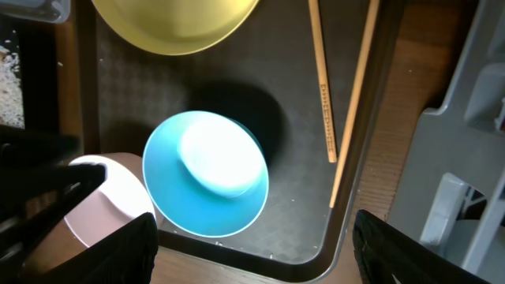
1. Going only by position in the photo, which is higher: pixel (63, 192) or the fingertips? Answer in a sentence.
In the photo, pixel (63, 192) appears higher than the fingertips.
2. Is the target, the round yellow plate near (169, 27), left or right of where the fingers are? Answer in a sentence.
Horizontally, the round yellow plate near (169, 27) is offset from the gripper to the left.
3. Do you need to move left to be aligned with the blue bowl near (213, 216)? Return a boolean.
True
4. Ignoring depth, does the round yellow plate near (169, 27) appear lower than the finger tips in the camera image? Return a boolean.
False.
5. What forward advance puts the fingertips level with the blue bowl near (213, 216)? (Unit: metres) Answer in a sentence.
The axial distance from the jaws to the blue bowl near (213, 216) is 0.128 m.
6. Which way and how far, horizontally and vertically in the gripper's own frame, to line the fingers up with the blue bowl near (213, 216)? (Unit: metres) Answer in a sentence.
The alignment correction needed for the blue bowl near (213, 216) in the gripper's frame is 0.037 m left and 0.103 m down.
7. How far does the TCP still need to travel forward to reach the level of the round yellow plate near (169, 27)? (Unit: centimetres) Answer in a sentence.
Only counting the approach direction, the round yellow plate near (169, 27) is forward of the fingertip plane by 19.8 cm.
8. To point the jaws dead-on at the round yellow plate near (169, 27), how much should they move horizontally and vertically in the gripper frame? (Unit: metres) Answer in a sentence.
The alignment correction needed for the round yellow plate near (169, 27) in gripper coordinates is 0.080 m left and 0.069 m up.
